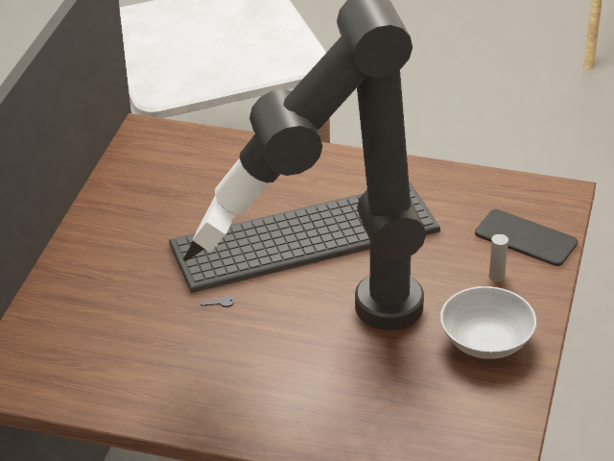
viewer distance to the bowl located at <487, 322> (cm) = 237
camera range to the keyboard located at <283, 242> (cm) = 251
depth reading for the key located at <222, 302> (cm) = 242
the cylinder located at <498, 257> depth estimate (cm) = 242
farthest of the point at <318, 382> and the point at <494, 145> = point at <494, 145>
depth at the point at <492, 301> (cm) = 237
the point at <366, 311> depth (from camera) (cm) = 236
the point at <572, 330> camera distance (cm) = 326
